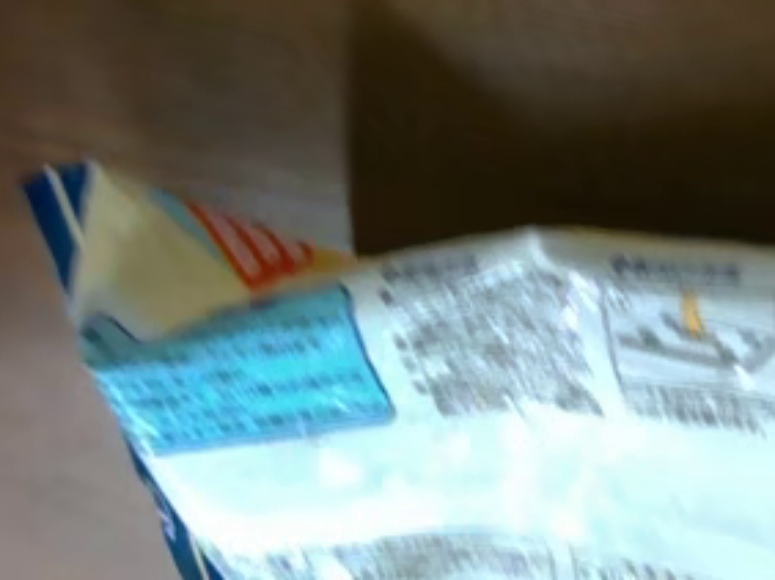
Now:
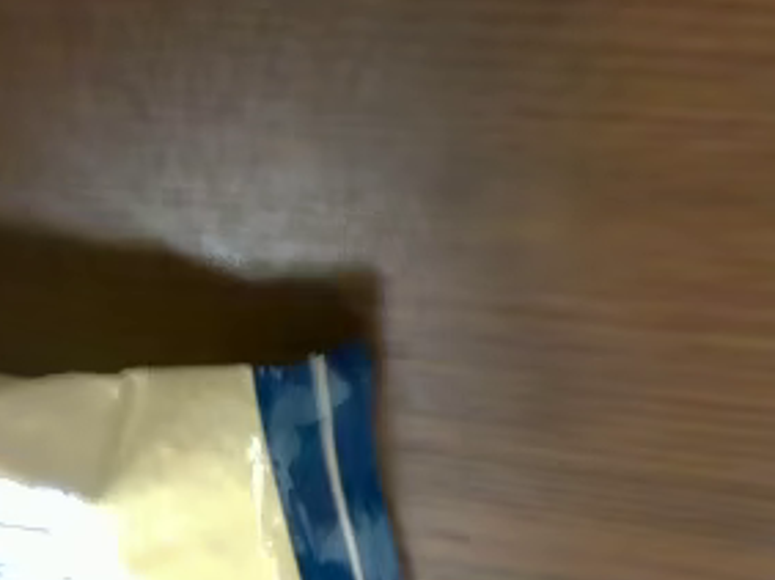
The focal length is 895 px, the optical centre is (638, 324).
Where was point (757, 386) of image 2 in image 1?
out of view
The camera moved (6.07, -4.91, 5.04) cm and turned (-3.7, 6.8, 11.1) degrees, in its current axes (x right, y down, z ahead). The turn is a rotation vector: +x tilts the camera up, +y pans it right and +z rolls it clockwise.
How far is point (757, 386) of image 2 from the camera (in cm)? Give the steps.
Same point in image 1: out of view, so can't triangulate
Depth by eye ~ 9.8 cm
